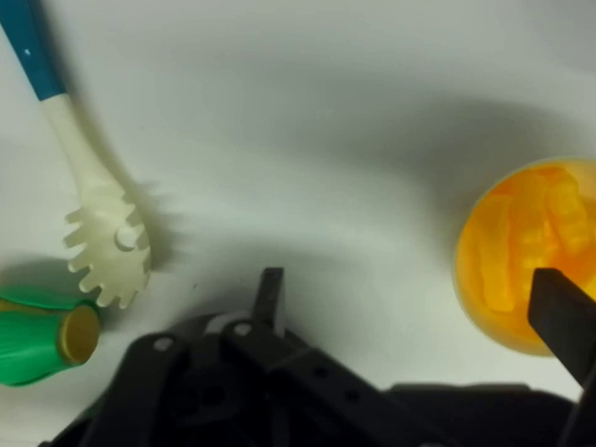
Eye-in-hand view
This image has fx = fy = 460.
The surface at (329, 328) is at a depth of 225 millimeters.
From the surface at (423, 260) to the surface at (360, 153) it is 58 millimeters.
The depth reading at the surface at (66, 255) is 228 millimeters.
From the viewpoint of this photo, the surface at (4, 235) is 229 millimeters away.
